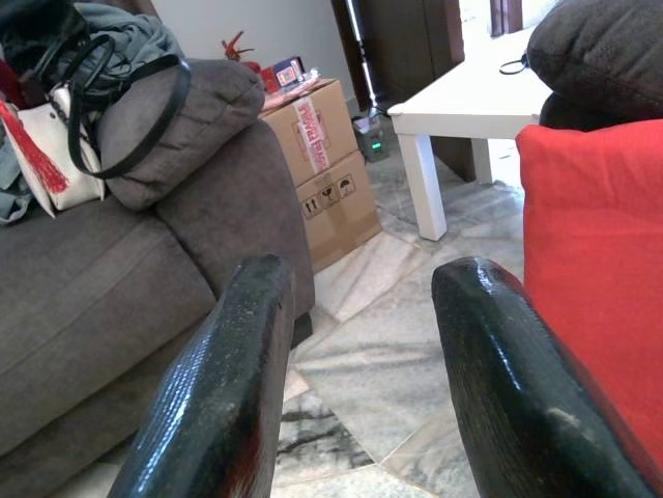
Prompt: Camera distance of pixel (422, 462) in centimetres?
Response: 64.5 cm

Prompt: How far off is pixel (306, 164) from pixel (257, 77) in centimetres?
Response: 32.1 cm

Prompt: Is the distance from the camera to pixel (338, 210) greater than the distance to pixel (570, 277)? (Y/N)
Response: Y

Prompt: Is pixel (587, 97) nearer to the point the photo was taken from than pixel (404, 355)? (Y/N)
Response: Y

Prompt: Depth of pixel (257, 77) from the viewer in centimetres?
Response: 64.6 cm

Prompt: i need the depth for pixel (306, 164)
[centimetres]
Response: 95.3 cm

